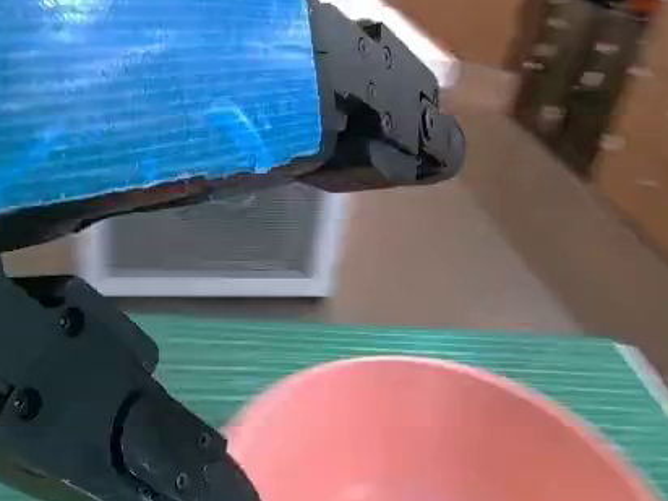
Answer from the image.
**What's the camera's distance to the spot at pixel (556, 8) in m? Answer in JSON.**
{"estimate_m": 3.08}

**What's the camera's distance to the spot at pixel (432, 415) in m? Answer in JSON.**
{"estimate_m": 0.35}

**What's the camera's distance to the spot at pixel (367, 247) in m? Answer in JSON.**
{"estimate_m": 2.05}

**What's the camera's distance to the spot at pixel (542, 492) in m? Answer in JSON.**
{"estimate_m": 0.32}

